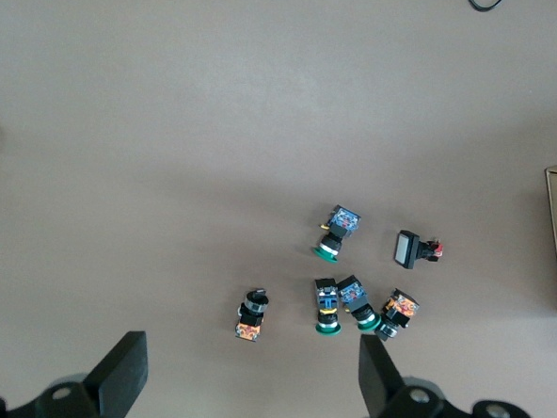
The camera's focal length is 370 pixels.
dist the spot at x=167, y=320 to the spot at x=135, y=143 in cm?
~27.2 cm

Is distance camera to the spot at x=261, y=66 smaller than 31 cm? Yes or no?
no

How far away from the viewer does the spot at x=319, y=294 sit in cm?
~52.7 cm

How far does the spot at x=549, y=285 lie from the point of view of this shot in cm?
~55.8 cm

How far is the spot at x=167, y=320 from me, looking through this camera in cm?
~56.5 cm

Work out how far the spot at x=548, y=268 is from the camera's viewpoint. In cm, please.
~55.3 cm

